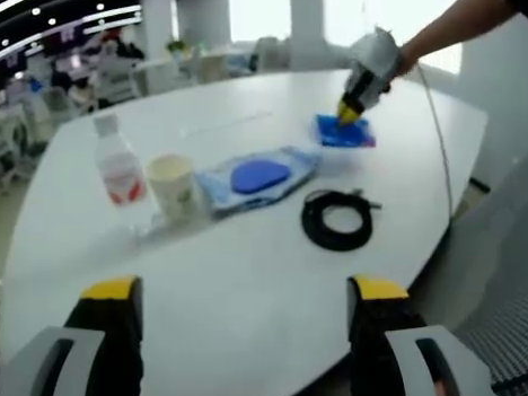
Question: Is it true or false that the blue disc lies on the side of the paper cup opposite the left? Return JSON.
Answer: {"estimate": "true"}

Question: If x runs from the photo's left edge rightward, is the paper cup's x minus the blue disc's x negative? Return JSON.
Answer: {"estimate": "yes"}

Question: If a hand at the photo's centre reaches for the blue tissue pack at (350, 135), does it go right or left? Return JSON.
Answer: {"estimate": "right"}

